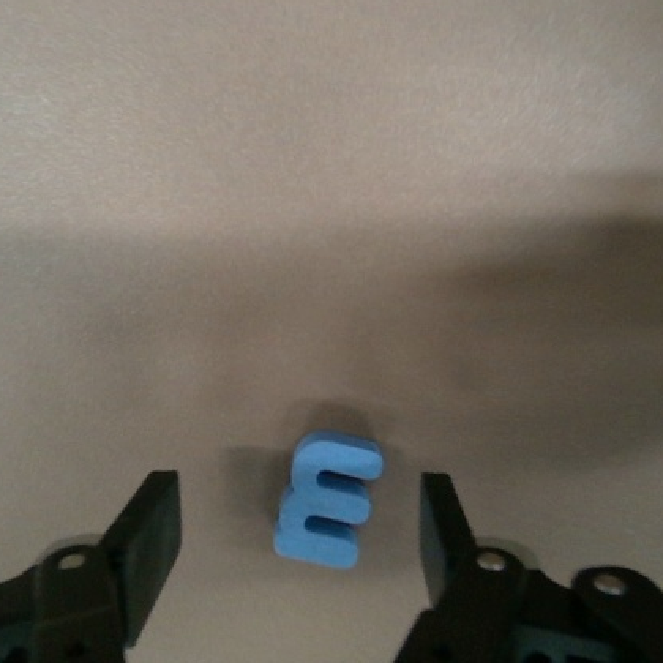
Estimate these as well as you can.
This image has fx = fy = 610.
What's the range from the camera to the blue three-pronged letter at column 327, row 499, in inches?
Approx. 6.5 in
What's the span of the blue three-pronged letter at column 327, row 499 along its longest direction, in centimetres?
Approx. 3.7 cm
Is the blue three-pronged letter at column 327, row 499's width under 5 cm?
Yes
